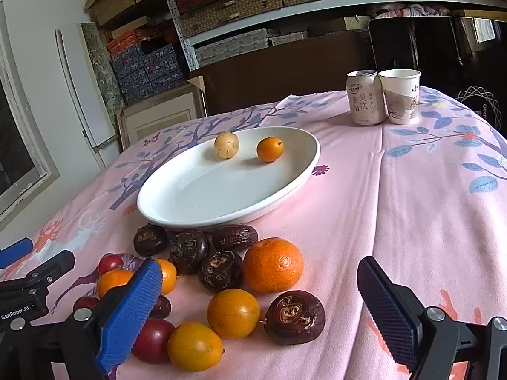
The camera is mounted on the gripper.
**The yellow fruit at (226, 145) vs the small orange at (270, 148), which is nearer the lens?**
small orange

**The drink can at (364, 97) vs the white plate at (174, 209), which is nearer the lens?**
white plate

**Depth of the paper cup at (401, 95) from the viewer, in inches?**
14.0

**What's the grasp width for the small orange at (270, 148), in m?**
0.041

